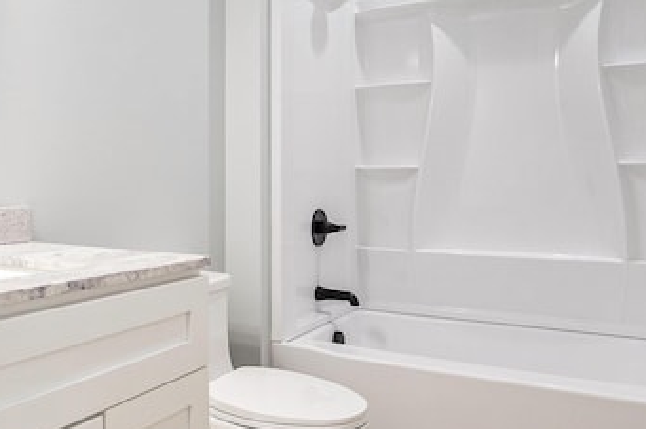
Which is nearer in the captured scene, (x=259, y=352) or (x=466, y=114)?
(x=259, y=352)

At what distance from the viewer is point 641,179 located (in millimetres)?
2672

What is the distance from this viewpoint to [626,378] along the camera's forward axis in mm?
2591

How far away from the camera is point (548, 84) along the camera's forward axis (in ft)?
9.12

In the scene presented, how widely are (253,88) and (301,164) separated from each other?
0.39 meters

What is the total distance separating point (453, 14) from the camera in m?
2.89

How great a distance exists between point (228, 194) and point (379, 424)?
3.27 ft

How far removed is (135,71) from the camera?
1869mm

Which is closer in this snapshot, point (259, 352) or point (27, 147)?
point (27, 147)

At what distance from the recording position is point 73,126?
1631 millimetres

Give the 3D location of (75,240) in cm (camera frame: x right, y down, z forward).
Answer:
(-71, 7, 165)

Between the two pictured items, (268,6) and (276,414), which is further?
(268,6)

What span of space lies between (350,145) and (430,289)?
78cm

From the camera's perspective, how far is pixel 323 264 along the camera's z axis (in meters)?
2.74

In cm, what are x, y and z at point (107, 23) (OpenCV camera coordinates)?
(-66, -58, 175)

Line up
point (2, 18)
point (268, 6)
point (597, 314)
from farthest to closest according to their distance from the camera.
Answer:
1. point (597, 314)
2. point (268, 6)
3. point (2, 18)

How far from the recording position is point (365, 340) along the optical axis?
2.89 m

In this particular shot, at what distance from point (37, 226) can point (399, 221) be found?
6.15 ft

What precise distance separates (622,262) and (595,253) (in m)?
0.10

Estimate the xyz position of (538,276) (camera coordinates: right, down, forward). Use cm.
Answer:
(91, 26, 278)

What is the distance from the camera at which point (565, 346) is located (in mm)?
2693

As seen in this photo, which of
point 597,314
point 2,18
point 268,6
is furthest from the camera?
point 597,314

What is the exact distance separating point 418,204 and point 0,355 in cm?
237
